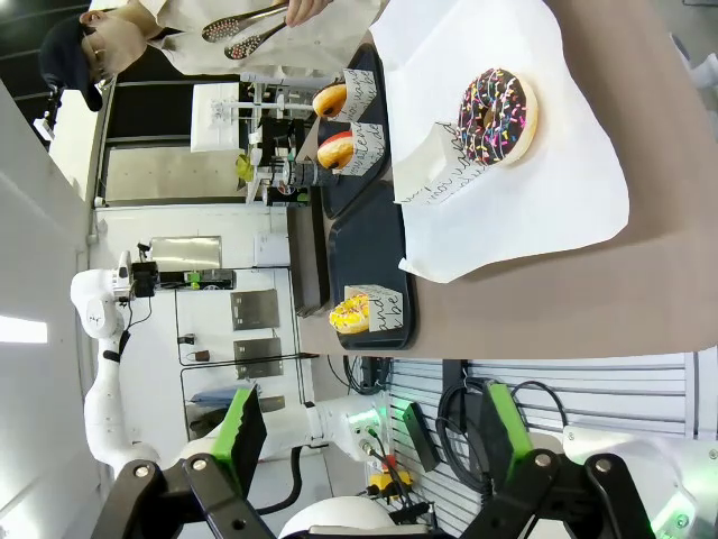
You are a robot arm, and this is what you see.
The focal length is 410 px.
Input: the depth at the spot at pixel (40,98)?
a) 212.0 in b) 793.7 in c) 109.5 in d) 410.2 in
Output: c)
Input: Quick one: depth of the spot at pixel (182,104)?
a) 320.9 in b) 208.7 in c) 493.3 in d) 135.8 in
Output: d)
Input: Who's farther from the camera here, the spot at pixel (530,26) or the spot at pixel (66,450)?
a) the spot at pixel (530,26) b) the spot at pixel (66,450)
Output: b)
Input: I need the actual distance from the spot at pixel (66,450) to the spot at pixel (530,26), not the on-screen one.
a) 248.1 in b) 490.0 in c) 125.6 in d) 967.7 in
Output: c)
